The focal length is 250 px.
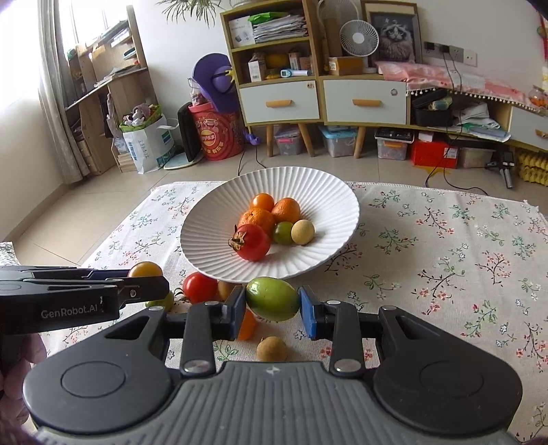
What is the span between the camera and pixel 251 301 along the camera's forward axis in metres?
0.14

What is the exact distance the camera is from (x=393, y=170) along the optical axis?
3.367 feet

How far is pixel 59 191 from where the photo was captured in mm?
1689

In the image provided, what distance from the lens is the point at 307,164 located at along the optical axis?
118.0cm

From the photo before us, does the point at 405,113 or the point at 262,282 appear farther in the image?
the point at 405,113

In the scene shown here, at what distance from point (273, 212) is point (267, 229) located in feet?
0.09

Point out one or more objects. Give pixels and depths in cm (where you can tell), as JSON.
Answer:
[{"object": "small green fruit", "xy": [283, 233], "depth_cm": 28.5}, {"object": "plate", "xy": [329, 202], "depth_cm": 30.7}, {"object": "green tomato", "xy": [164, 301]}, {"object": "pale round fruit", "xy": [302, 232], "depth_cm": 26.8}, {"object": "green oval fruit", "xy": [272, 299], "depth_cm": 13.3}, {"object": "red tomato", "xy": [199, 288], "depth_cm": 24.4}]

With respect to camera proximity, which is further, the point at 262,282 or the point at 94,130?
the point at 94,130

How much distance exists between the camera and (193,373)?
0.174ft

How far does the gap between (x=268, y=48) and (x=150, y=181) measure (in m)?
1.00

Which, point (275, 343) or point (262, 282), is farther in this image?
point (275, 343)

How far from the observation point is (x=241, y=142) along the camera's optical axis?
4.575ft

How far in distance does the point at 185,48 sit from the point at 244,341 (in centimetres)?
163.2

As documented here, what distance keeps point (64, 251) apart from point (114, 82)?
1.11 m

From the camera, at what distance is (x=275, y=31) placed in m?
0.82

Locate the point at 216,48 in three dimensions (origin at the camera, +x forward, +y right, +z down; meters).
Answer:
(1.145, -0.312, -1.043)

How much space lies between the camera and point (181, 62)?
1.26 meters

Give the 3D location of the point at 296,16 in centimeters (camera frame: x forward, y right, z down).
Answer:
(76.6, 10.3, -89.4)
